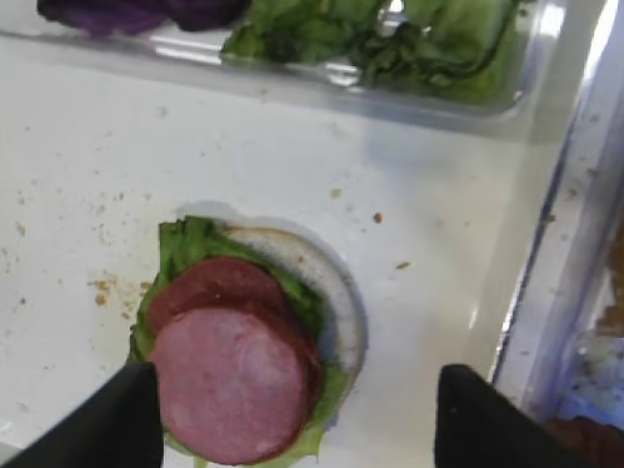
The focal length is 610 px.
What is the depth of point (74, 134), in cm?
26.1
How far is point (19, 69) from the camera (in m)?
0.26
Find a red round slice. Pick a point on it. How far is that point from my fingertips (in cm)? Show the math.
Where the fingertips would meet: at (298, 411), depth: about 11.9 cm
Red round slice: at (230, 364), depth: about 22.3 cm
Forward = object depth - fingertip depth = 22.3 - 11.9 = 10.4 cm
Right of the fingertips: about -2.5 cm
Down from the fingertips: about 1.2 cm
Straight-line distance = sqrt(forward^2 + right^2 + down^2) = sqrt(10.4^2 + (-2.5)^2 + 1.2^2) = 10.8 cm
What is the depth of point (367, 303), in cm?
24.9
